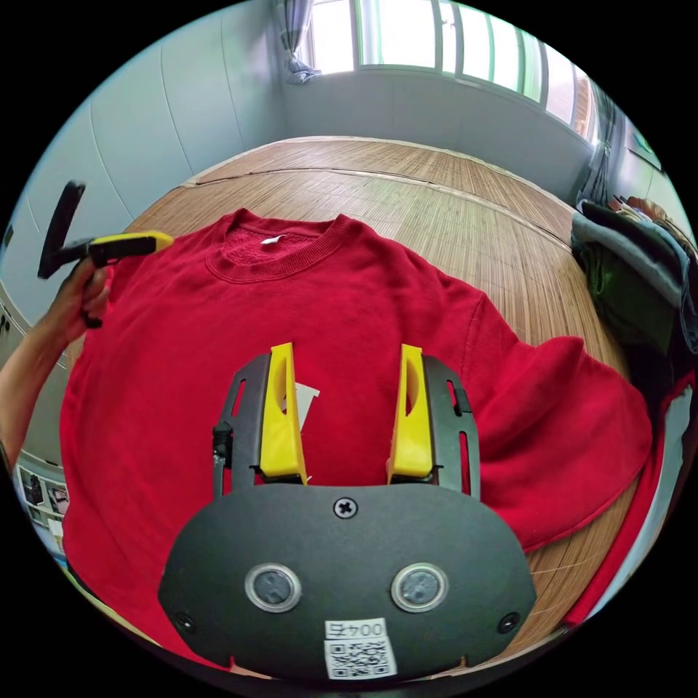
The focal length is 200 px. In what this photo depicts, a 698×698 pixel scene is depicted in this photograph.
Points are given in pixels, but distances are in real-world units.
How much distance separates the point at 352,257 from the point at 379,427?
6.67 inches

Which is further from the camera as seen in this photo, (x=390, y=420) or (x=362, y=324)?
(x=362, y=324)

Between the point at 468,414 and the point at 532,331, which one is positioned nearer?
the point at 468,414

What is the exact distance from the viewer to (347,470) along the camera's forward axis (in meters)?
0.117

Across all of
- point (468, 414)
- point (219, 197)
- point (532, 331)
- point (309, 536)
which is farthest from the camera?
point (219, 197)

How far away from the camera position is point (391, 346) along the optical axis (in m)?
0.156

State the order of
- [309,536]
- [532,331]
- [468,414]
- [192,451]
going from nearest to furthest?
[309,536] < [468,414] < [192,451] < [532,331]

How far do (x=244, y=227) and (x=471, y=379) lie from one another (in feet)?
1.102

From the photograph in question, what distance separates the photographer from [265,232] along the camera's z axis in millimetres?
235

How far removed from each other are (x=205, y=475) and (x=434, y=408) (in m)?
0.159

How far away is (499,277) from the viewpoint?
202 mm

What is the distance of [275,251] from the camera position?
217 mm

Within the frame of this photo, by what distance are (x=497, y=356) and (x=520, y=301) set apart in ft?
0.352

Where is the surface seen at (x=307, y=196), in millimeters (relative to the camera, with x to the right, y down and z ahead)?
(-76, -279, 293)

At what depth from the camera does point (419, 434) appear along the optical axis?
0.221 feet

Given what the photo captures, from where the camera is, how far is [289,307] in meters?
0.177

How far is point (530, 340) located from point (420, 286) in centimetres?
13.3

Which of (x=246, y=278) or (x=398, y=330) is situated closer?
(x=398, y=330)

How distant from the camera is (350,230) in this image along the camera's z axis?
0.684 ft

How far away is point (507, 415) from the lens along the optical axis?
4.45 inches

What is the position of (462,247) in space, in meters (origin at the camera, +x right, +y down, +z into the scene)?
(0.146, -0.141, 0.224)

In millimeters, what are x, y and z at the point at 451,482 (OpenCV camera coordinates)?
(32, 41, 53)

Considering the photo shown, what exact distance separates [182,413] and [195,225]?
0.389 m
